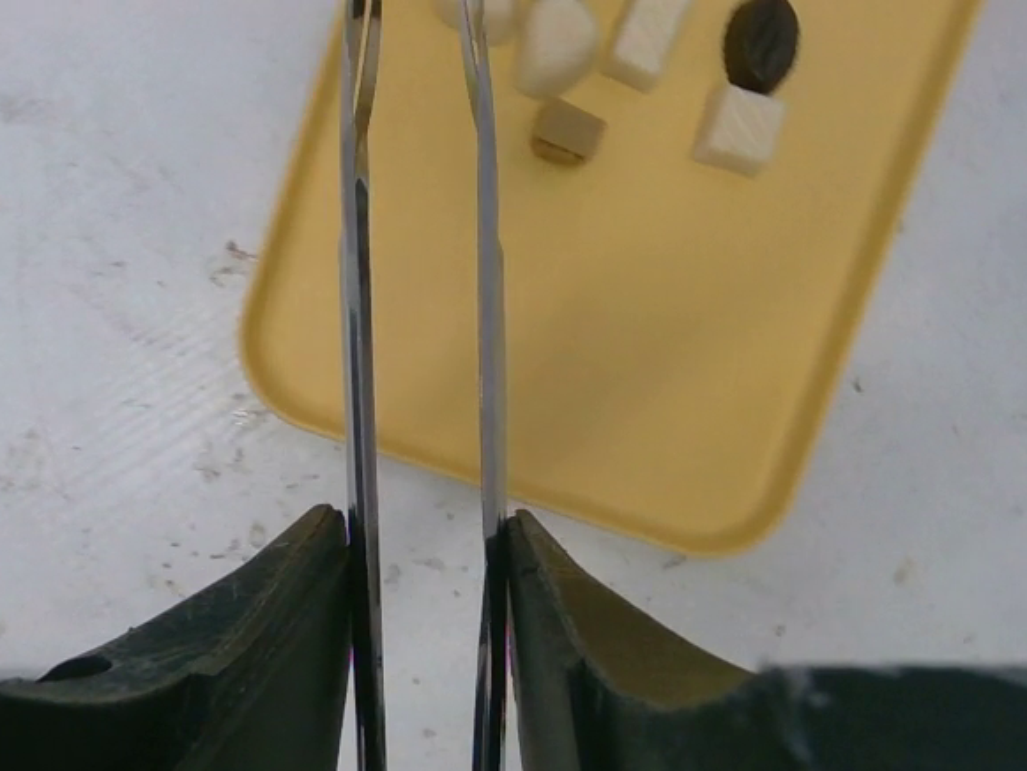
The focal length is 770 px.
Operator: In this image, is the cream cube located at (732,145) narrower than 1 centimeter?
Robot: no
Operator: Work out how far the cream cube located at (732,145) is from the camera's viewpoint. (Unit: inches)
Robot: about 11.0 inches
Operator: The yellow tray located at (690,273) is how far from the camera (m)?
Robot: about 0.296 meters
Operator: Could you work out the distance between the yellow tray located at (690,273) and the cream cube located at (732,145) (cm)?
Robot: about 4.8 centimeters
